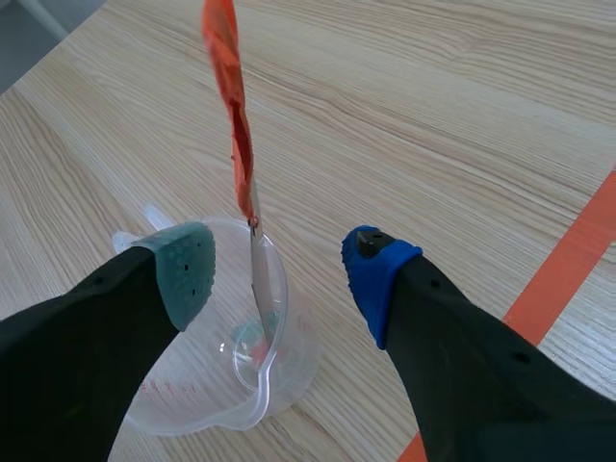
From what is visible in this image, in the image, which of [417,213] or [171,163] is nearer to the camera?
[417,213]

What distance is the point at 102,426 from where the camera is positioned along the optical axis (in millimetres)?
65

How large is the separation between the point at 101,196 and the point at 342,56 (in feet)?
0.848

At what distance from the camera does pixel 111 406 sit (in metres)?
0.067

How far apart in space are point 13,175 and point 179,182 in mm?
237

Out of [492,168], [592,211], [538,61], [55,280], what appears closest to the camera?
[592,211]

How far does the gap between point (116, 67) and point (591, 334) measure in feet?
1.730

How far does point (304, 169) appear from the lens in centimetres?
29.1

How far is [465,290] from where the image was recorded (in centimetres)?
21.4

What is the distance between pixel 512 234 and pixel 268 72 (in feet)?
0.860

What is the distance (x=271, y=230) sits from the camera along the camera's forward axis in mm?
275

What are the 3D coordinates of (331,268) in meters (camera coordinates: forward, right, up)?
(0.247, 0.011, -0.025)

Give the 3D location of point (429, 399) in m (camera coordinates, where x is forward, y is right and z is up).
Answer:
(0.069, 0.021, -0.032)

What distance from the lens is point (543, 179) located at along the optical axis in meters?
0.230

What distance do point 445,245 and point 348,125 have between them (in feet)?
0.412

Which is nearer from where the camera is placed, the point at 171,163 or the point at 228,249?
the point at 228,249

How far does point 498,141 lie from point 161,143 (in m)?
0.293

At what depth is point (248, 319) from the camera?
0.247 meters

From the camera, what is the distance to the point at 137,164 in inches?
14.09

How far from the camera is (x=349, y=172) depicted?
0.277m

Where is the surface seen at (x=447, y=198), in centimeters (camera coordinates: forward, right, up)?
(24.4, 8.6, 2.0)

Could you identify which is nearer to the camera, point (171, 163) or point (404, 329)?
point (404, 329)

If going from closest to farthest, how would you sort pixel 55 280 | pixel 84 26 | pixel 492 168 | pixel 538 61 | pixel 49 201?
pixel 492 168, pixel 538 61, pixel 55 280, pixel 49 201, pixel 84 26
